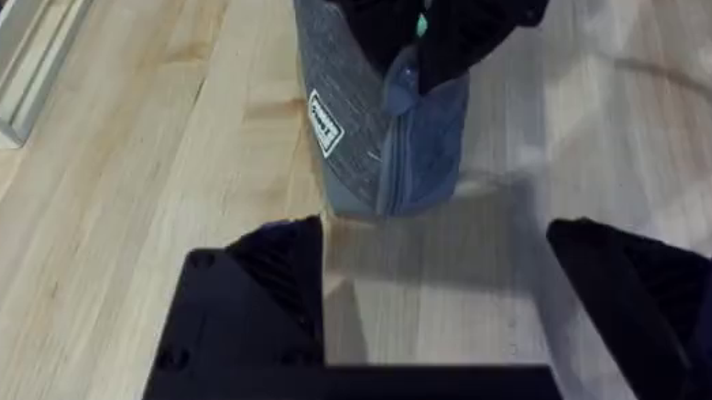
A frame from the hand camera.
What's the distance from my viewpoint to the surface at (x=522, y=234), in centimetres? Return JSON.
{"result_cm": 28.1}
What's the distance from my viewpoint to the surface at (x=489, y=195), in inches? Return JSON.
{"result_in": 11.6}
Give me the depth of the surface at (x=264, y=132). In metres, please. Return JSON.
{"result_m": 0.348}
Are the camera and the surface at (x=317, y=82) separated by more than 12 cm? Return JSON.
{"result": true}
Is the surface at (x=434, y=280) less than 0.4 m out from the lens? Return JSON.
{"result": true}
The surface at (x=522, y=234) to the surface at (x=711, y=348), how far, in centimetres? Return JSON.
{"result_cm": 14.8}
